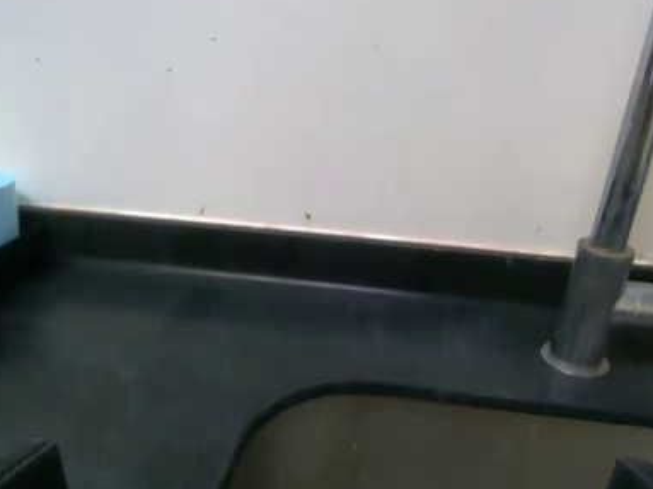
Prompt: The gripper needs to line up with the faucet seen at (633, 198); what side-to-side move does that take?
Response: right by 183 mm

Prompt: Compute the depth of the faucet seen at (633, 198) in camera coordinates.
Response: approximately 356 mm

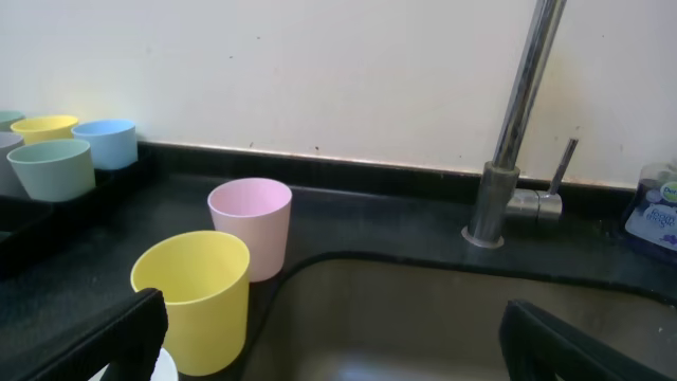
Prompt: The gripper needs to line up with the pink cup seen at (251, 224); what side-to-side move does that take?
Response: left by 75 mm

Prompt: Compute the depth of the pink cup seen at (251, 224) in camera coordinates.
Response: approximately 291 mm

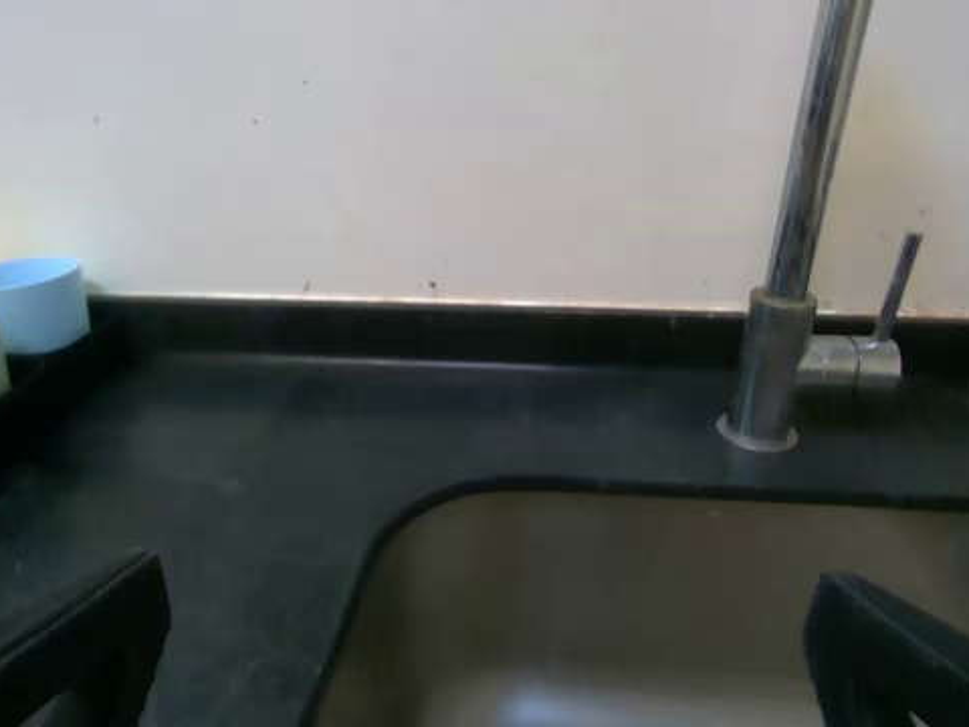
Prompt: The gripper needs to line up with the tap seen at (800, 241); what side-to-side move does that take?
Response: right by 161 mm

Prompt: Compute the depth of the tap seen at (800, 241) in camera coordinates.
Response: approximately 358 mm

